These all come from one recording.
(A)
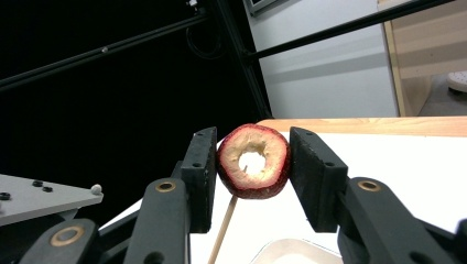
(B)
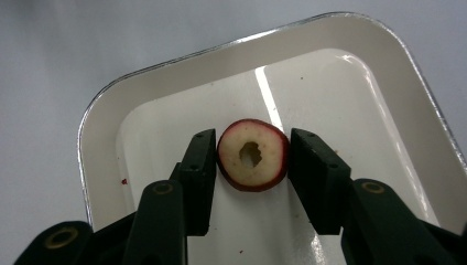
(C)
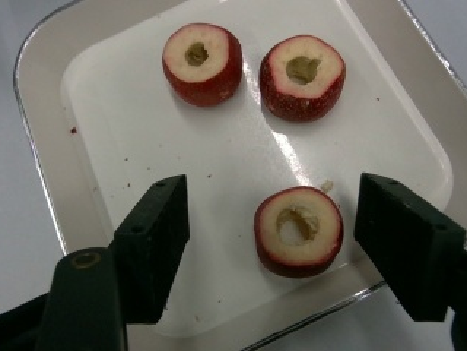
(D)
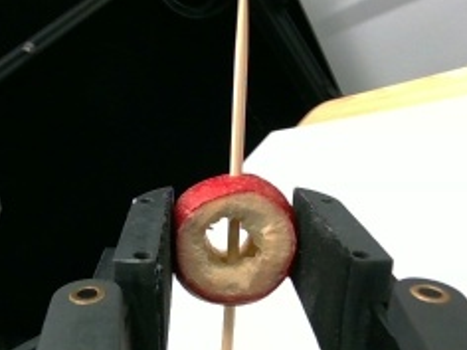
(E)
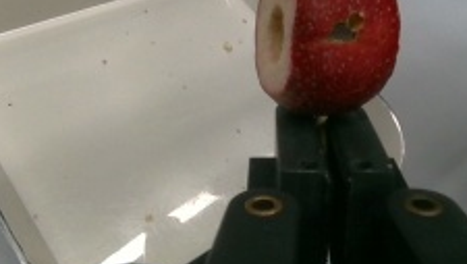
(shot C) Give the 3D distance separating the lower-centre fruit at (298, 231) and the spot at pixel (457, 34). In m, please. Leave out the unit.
0.111
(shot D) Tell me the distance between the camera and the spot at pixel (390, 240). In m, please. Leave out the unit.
0.310
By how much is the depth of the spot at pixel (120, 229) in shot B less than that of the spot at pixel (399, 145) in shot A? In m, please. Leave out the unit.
0.265
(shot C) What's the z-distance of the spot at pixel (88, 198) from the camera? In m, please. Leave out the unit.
0.132
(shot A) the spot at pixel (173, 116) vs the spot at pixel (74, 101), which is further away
spot at pixel (173, 116)
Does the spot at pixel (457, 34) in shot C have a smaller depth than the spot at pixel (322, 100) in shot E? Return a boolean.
false
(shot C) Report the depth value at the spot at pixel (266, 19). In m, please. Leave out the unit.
0.141
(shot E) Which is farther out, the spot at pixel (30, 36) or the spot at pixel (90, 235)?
spot at pixel (30, 36)
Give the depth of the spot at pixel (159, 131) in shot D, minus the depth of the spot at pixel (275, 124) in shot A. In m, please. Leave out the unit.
0.735
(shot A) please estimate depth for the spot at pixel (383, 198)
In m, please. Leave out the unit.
0.063
